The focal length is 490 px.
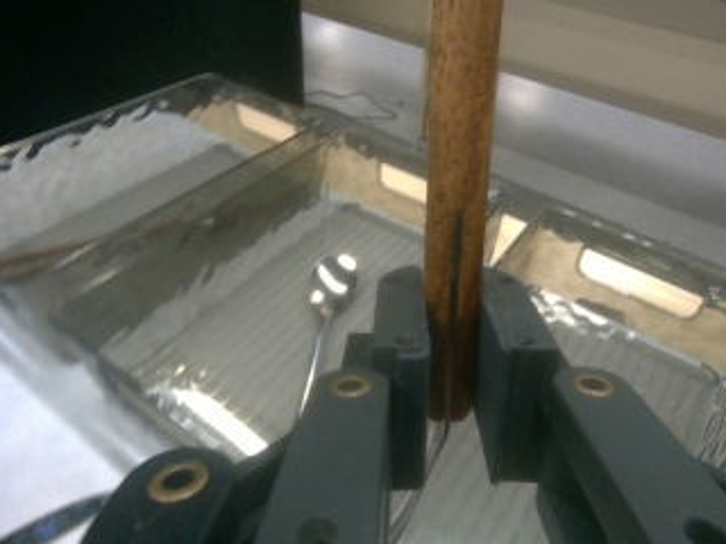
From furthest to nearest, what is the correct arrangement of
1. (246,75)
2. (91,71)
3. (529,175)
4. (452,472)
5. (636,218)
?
(529,175)
(636,218)
(246,75)
(91,71)
(452,472)

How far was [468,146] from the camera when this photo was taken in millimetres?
68

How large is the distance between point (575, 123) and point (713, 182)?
1.956 feet

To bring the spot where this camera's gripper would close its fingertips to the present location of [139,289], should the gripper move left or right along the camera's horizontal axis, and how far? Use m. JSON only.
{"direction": "left", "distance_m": 0.154}

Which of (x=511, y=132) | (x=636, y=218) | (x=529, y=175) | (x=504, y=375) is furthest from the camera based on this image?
(x=511, y=132)

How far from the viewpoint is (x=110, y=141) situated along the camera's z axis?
44.8 centimetres

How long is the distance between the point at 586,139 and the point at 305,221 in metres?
1.89

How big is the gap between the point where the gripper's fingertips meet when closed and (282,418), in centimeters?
22.0

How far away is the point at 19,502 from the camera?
273 millimetres

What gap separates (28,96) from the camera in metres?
0.96

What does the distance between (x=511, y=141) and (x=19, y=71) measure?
1.58 m

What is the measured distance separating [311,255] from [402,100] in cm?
179.1

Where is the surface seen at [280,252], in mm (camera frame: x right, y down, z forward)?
(-67, -16, 416)

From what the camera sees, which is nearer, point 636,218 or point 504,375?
point 504,375

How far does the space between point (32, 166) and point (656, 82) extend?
4.877 ft

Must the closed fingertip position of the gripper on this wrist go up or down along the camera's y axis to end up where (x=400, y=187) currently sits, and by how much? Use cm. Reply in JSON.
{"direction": "up", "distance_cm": 7.9}

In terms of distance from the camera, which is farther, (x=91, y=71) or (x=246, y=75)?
(x=246, y=75)

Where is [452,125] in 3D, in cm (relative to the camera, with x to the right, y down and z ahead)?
(1.3, -2.0, 6.8)

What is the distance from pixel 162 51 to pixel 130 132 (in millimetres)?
783

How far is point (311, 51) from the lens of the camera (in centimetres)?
242.7

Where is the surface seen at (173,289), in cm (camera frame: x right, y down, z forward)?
(-12.4, 1.1, 33.7)

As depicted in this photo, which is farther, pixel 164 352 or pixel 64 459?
pixel 164 352

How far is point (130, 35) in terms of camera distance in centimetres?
105.3

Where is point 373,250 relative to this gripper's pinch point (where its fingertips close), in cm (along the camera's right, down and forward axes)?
(-0.8, -2.5, 30.6)

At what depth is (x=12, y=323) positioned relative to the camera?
0.36 metres

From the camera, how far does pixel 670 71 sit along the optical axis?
1.28 meters

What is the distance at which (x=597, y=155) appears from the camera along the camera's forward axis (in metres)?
1.88
